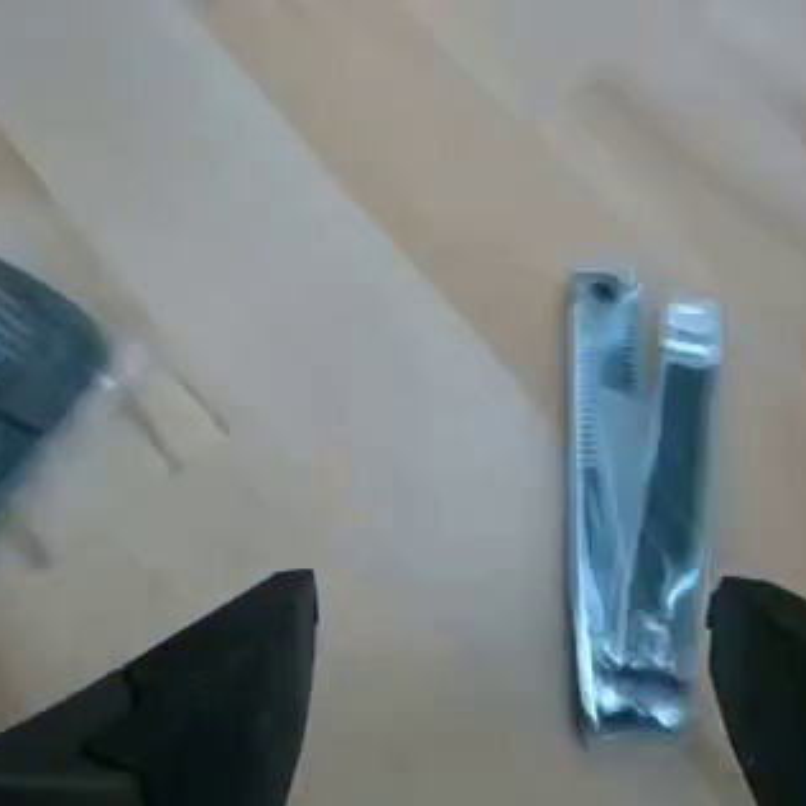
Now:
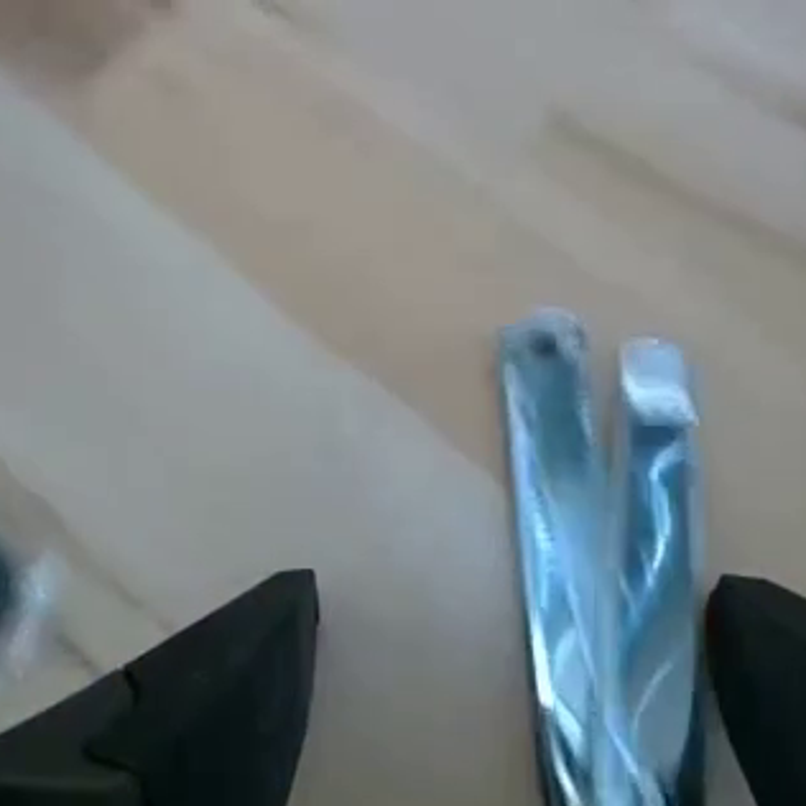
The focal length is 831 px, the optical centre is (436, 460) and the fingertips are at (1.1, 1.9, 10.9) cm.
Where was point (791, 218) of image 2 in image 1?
[773, 195]
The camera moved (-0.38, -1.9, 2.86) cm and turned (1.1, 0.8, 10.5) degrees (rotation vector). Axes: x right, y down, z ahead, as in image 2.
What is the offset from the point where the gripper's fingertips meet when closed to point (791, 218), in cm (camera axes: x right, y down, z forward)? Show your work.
Match in image 1: (773, 195)
Lens distortion: small
With the camera's turn undone = (773, 195) rotated by (-1.1, -0.8, -10.5) degrees = (706, 159)
Parallax in x = 706 - 791 = -85 px
Pixels from centre = 706 - 436 = 270 px
Depth = (focal length * move right - pixels from centre * move ahead) / parallax = (831 * (-0.38) - 270 * 2.86) / (-85) = (-315.78 - 772.2) / (-85) = -1087.98 / (-85) = 12.8 cm
Right of the camera = (x - centre x) * depth / focal length = (791 - 436) * 12.8 / 831 = 5.5 cm
Down from the camera = (y - centre y) * depth / focal length = (218 - 460) * 12.8 / 831 = -3.7 cm
Offset = (right, down, depth) - fingertips = (5.5, -3.7, 12.8) - (1.1, 1.9, 10.9) = (4.4, -5.6, 1.9) cm
Would the fingertips close on that exact spot? no
